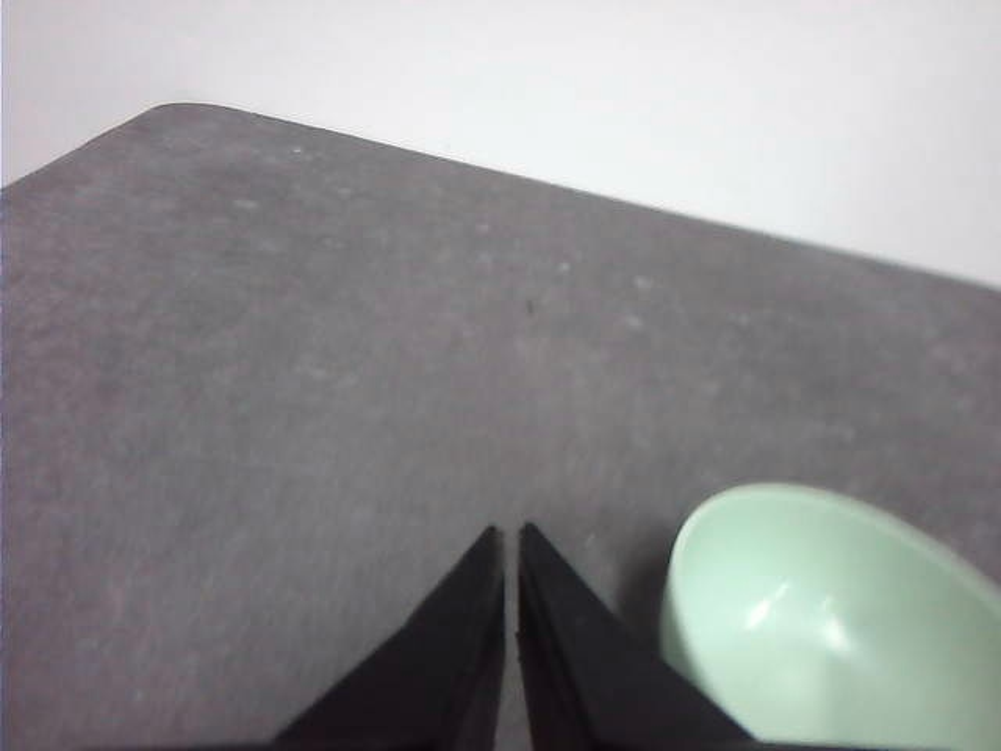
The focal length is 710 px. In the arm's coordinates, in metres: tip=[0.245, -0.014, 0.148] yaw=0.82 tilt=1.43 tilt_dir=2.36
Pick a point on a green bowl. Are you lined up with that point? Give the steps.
Green bowl: at (823, 625)
Spot straight below the gripper: below the picture
Offset right in the picture ≈ 0.155 m
Offset up in the picture ≈ 0.113 m
Picture right, in the arm's axes = (cos(yaw), sin(yaw)) = (cos(0.82), sin(0.82)) = (0.682, 0.731)
Picture up, in the arm's axes = (-sin(yaw), cos(yaw)) = (-0.731, 0.682)
Move = offset right · picture right + offset up · picture up = 0.155 · (0.682, 0.731) + 0.113 · (-0.731, 0.682) = (0.023, 0.190) m
New position = tip + move = (0.245, -0.014) + (0.023, 0.190) = (0.268, 0.176) m
Length of the move = √(0.023² + 0.190²) = 0.191 m
Lined up (within 0.02 m)? 0.191 ≥ 0.02, so no
